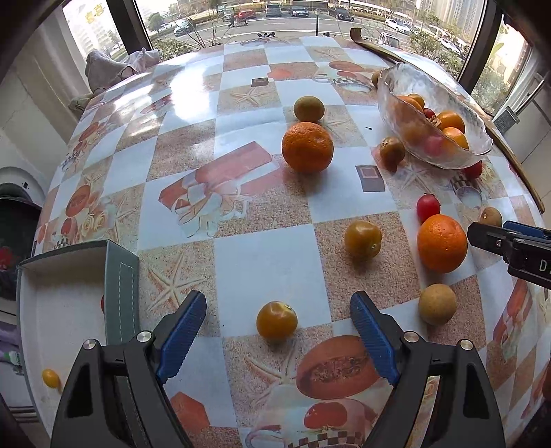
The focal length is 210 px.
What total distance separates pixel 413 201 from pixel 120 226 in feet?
0.780

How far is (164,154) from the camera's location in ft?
0.554

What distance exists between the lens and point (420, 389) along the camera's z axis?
0.041 meters

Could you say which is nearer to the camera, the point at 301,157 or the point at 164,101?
the point at 301,157

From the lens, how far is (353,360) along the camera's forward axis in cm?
10.3

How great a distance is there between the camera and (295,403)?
0.314ft

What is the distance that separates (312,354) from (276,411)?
0.044m

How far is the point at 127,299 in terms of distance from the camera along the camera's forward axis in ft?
0.349

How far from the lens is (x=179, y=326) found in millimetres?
79

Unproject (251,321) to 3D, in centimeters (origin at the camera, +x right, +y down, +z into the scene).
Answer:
(-1.5, 5.0, 11.6)

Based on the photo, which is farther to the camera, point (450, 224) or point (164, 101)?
point (164, 101)

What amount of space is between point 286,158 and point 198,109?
0.449ft

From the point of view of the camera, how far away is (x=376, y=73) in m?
0.183

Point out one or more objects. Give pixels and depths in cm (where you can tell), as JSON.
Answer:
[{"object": "small yellow tomato", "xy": [276, 321], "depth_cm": 10.0}, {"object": "small yellow fruit", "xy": [51, 377]}]

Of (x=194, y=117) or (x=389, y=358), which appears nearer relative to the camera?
(x=389, y=358)

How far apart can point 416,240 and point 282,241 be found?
9.5 centimetres

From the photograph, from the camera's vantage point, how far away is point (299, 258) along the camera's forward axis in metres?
0.128

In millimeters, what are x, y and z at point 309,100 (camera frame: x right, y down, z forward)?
(27, -114, 153)
